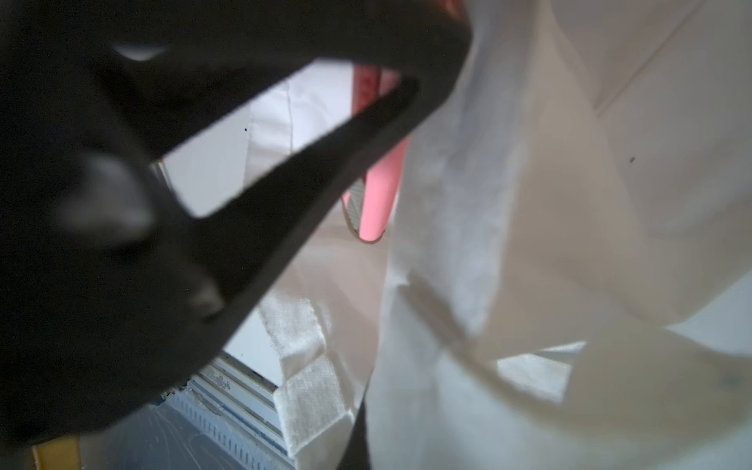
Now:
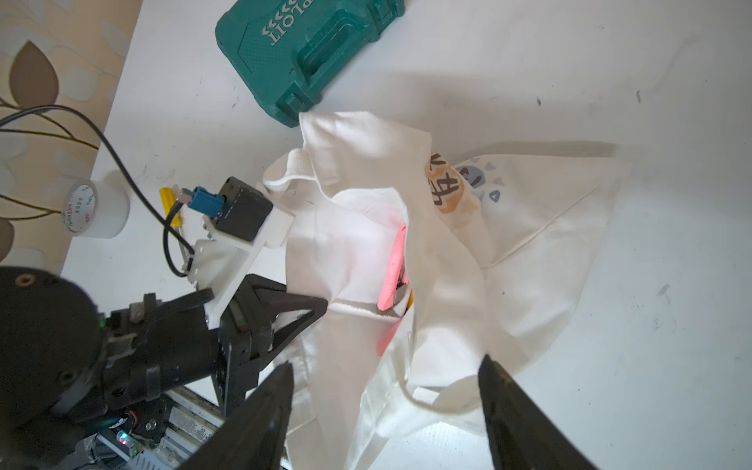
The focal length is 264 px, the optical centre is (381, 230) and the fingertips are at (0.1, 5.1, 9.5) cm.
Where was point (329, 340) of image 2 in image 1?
[329, 280]
